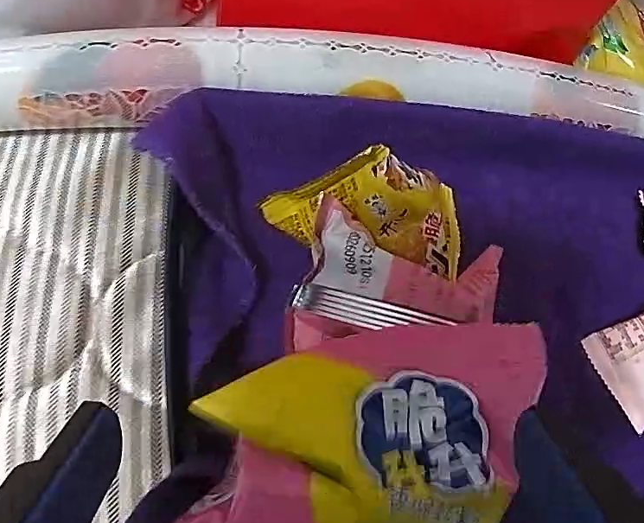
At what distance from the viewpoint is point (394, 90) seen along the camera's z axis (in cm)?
23.4

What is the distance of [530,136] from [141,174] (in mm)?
193

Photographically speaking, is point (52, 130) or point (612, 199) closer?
point (52, 130)

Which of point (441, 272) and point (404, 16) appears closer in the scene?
point (441, 272)

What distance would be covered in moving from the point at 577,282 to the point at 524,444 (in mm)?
169

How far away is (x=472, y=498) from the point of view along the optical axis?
110 millimetres

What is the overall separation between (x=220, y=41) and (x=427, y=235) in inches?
4.73

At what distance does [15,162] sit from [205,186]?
4.17 inches

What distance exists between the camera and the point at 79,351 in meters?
0.187

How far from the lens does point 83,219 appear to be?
21.4 centimetres

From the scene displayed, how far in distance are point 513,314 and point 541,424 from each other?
0.139 meters

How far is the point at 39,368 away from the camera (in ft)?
0.587

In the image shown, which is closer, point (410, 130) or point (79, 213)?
point (79, 213)

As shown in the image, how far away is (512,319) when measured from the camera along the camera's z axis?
22.6 centimetres

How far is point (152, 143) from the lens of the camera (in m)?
0.193

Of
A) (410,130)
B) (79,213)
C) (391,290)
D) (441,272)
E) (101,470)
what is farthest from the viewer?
(410,130)

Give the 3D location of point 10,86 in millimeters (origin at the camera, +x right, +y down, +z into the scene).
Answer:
(-136, -77, 195)

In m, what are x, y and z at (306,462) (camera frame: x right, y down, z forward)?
(-0.003, 0.042, 0.106)

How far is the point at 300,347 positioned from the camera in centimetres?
15.0

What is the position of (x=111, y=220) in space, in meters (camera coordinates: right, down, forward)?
(-0.090, -0.018, 0.216)

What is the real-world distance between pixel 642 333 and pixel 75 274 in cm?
25.3

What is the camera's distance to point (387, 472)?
0.347ft

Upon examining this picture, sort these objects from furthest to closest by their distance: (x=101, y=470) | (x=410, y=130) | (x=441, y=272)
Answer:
(x=410, y=130) > (x=441, y=272) > (x=101, y=470)
